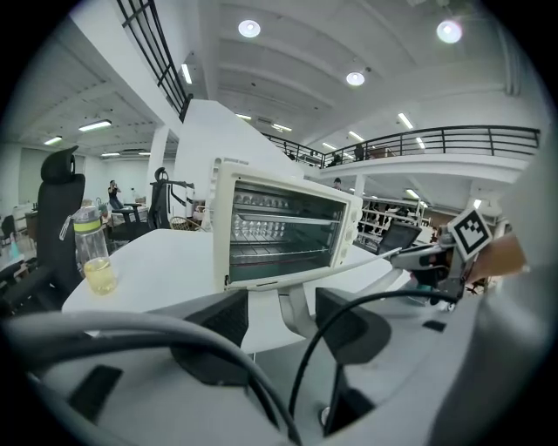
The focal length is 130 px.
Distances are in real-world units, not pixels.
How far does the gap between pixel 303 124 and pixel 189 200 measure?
22.729ft

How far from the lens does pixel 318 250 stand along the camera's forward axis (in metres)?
0.432

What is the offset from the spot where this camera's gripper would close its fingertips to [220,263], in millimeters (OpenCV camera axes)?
(-125, 24, 119)

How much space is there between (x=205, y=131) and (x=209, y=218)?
261.0cm

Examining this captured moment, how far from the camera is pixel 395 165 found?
2856mm

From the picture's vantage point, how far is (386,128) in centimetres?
422.8

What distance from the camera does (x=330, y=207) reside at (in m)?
0.412

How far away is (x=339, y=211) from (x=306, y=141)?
813.2cm

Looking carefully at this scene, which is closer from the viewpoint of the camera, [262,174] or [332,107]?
[262,174]

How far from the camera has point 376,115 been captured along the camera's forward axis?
3783 mm

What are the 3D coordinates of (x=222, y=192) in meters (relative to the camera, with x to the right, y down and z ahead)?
(-0.096, -0.049, 0.200)

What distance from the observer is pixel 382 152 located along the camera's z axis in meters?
3.200

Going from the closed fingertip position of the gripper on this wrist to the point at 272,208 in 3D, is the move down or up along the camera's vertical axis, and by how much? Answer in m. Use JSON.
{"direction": "up", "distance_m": 0.107}

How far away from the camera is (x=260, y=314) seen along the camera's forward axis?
231 mm

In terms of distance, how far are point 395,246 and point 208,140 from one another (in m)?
4.634

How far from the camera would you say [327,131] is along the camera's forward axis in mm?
5676

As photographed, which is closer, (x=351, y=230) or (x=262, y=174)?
(x=262, y=174)

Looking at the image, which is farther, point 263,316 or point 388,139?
point 388,139

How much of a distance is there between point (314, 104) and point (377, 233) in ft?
19.908

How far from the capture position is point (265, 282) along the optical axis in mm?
289

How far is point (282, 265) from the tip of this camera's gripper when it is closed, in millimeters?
271

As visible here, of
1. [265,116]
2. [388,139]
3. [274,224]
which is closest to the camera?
[274,224]

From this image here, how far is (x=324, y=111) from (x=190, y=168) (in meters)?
6.186

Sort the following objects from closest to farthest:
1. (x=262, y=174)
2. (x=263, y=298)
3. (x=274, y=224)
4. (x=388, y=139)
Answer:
(x=262, y=174) < (x=263, y=298) < (x=274, y=224) < (x=388, y=139)

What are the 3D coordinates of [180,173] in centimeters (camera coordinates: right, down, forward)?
(-277.6, -134.8, 292.2)

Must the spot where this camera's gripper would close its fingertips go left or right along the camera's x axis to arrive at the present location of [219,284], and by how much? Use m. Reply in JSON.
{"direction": "left", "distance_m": 0.135}

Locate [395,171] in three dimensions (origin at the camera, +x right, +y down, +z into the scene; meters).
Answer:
(3.235, -1.481, 2.886)
